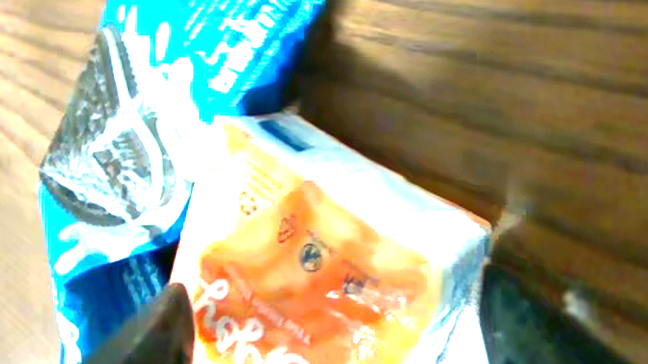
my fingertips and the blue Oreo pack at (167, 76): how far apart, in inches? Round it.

2

